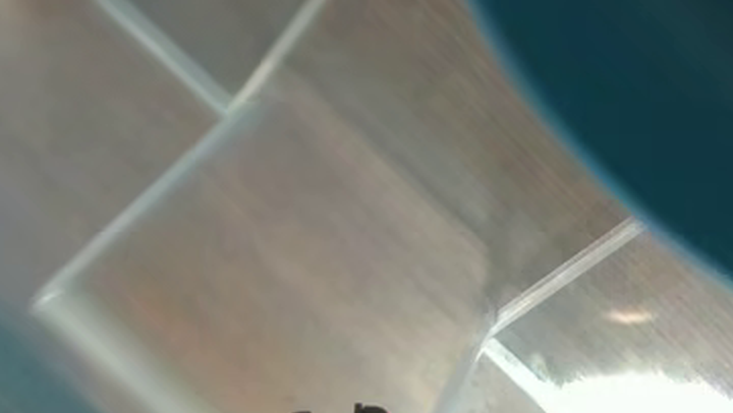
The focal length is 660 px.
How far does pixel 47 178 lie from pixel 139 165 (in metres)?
0.047

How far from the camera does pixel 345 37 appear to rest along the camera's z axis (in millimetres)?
193

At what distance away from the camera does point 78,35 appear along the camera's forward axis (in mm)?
222

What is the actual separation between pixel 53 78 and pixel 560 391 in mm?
207

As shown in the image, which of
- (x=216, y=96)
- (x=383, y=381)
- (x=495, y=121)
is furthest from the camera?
(x=383, y=381)

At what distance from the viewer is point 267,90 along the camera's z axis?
0.680ft

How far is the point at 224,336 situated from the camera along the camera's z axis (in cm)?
25.8

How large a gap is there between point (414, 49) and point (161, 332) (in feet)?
0.525

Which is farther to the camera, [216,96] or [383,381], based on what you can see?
[383,381]

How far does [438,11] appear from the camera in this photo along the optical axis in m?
0.181

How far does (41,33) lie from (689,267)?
8.76 inches

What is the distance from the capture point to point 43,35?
0.744 feet

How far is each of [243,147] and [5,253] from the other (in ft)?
0.460

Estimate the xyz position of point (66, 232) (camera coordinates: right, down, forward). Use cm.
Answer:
(-12.4, 1.1, 26.3)

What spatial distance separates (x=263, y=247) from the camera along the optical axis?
0.233 metres

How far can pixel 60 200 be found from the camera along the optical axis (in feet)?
0.845

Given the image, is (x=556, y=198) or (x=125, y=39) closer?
(x=556, y=198)

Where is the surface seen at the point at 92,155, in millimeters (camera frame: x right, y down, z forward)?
(-103, -19, 242)

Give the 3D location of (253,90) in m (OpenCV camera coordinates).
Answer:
(-0.036, -0.037, 0.209)

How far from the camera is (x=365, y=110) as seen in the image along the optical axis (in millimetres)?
200

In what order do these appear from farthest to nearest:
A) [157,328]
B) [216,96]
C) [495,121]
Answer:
[157,328]
[216,96]
[495,121]

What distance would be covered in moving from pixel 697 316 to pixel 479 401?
7.6 cm

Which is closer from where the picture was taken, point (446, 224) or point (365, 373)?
point (446, 224)
